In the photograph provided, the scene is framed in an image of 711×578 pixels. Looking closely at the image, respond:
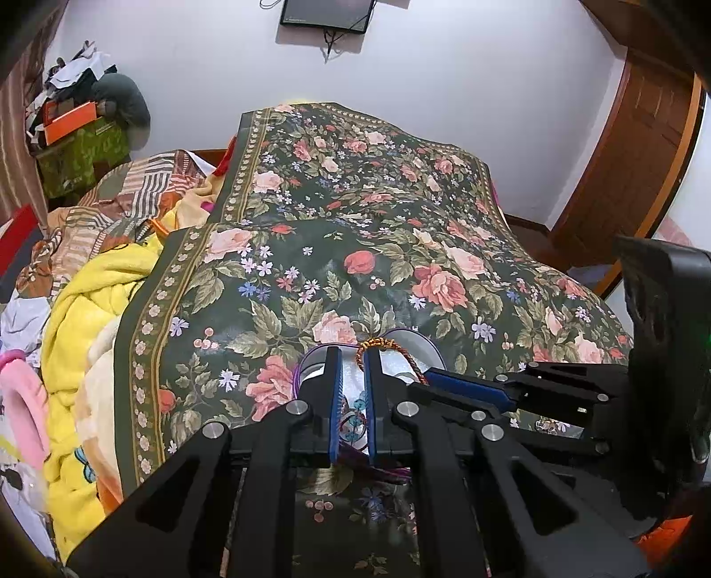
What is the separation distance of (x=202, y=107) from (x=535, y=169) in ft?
7.18

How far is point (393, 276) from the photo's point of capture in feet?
0.79

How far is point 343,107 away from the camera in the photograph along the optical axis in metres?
0.67

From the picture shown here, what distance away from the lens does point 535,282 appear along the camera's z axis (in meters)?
0.30

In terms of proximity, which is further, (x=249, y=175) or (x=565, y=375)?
(x=249, y=175)

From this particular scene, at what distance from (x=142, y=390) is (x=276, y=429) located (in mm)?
158

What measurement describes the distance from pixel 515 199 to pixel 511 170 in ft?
0.90

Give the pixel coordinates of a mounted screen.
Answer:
(326, 14)

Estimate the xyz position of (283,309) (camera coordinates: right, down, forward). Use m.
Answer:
(-0.059, 0.019, 0.212)

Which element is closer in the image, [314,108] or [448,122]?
[314,108]

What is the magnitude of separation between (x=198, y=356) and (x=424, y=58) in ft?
5.11

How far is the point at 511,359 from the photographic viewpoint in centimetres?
23.2

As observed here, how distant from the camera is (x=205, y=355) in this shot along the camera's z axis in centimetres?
16.5

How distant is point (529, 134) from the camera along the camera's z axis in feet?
4.44

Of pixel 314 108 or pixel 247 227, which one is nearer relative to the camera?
pixel 247 227

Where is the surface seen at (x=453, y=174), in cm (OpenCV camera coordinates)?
(27.4, -31.7, 69.3)

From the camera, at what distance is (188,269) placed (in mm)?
219

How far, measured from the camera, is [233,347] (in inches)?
6.98
